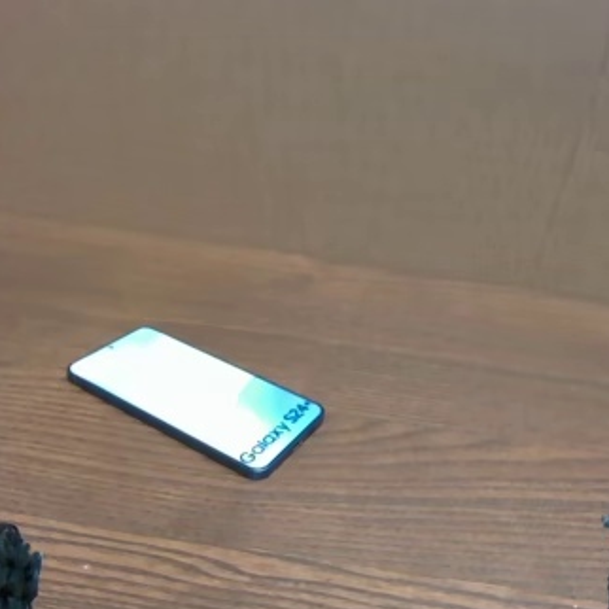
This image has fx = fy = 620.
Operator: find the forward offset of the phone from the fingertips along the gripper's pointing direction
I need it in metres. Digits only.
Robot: 0.257
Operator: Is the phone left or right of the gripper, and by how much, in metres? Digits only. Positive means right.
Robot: -0.070
